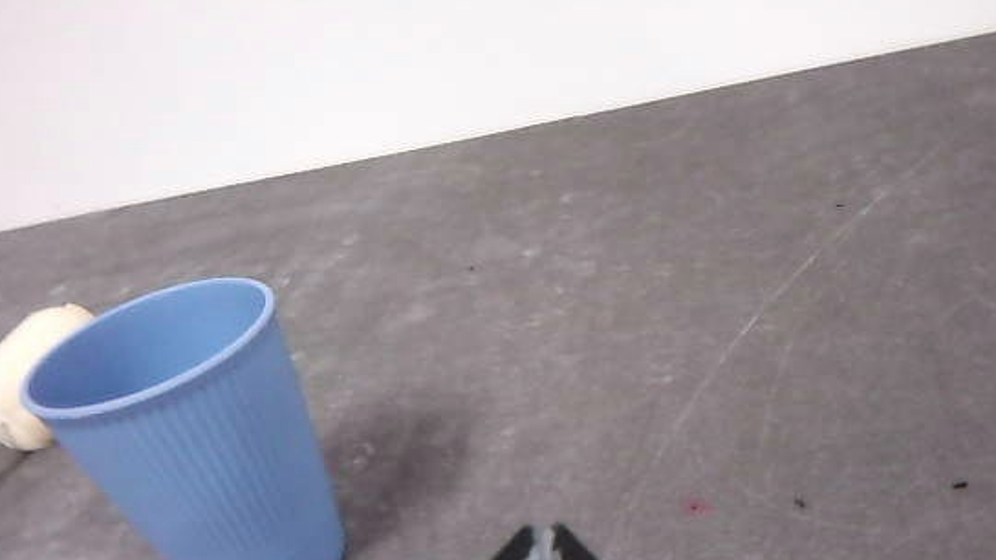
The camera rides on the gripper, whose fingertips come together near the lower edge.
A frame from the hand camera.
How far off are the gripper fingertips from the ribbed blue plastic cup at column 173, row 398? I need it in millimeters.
154 mm.

